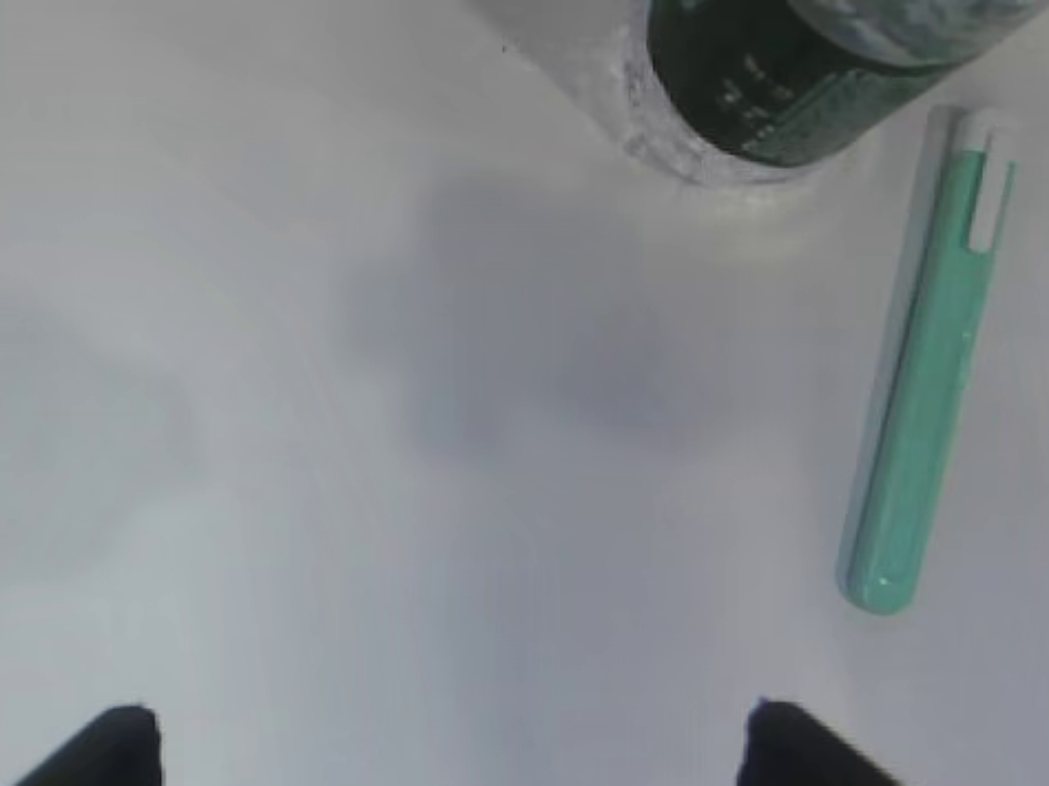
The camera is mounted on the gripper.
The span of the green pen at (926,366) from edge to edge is 1.6 centimeters.
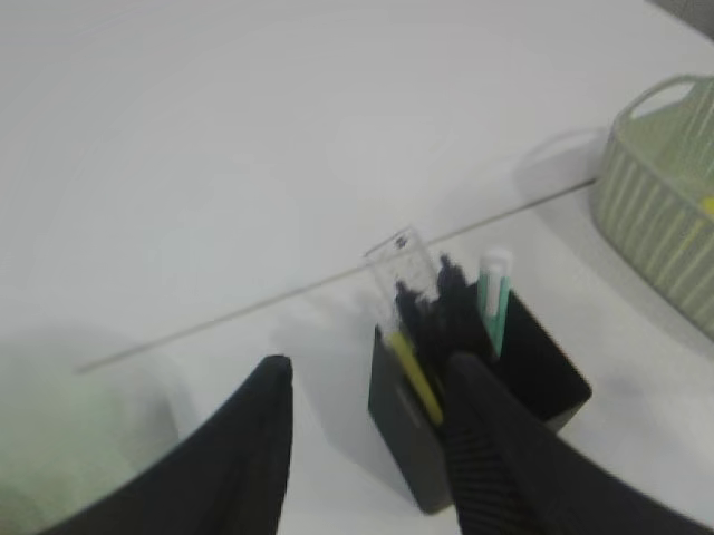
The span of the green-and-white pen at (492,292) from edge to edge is 1.5 centimeters.
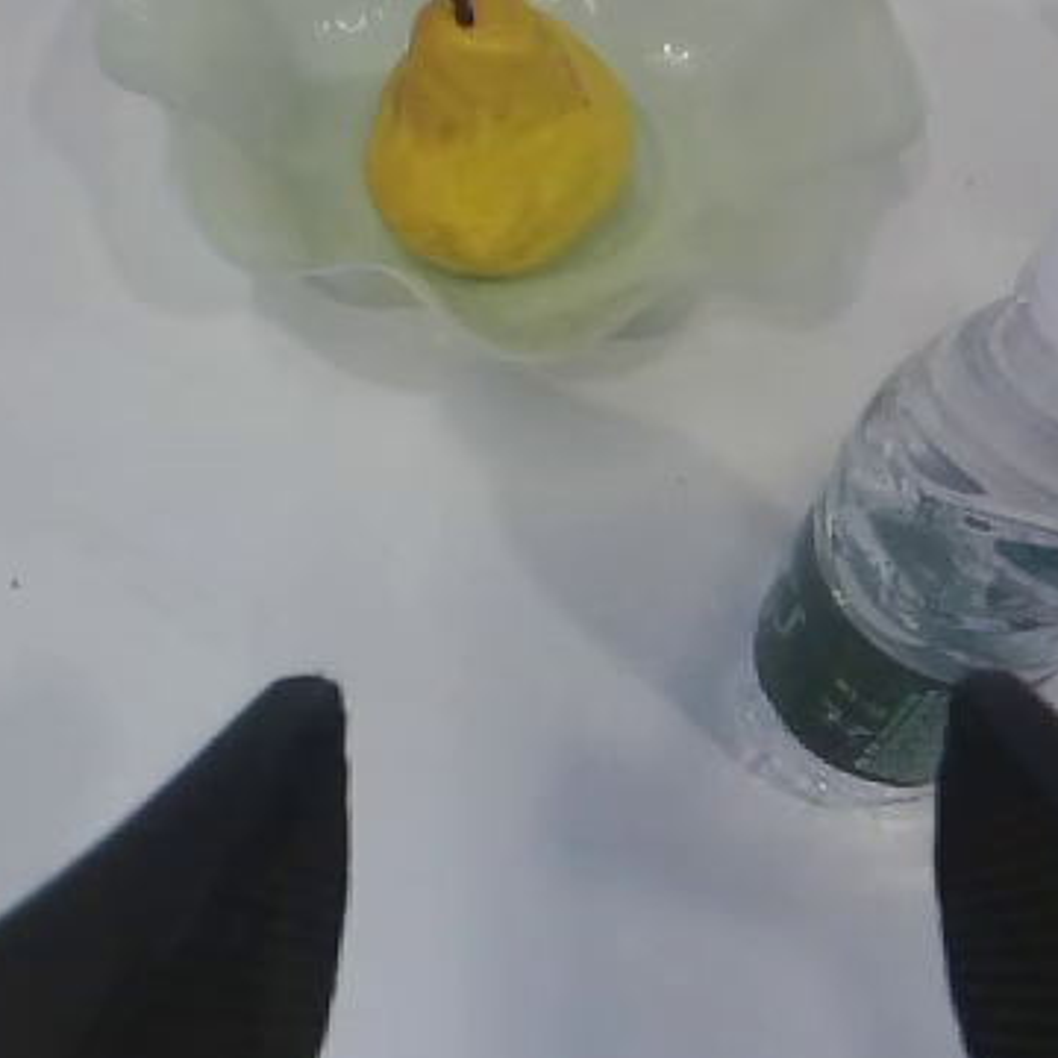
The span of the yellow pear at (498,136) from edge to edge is 7.2 centimeters.
